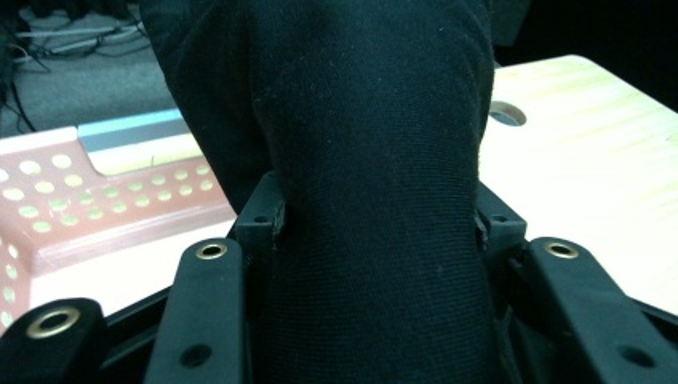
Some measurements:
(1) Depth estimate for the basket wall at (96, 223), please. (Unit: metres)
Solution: Somewhere near 0.241 metres.
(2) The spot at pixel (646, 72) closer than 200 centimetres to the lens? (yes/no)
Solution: Yes.
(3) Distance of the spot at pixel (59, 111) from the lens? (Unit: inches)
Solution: Looks like 48.0 inches.
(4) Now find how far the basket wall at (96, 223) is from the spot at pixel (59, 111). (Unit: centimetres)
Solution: 131.4 centimetres or so.
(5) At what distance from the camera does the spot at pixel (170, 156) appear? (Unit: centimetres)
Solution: About 24.6 centimetres.
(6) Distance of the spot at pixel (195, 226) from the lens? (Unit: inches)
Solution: It's 10.3 inches away.
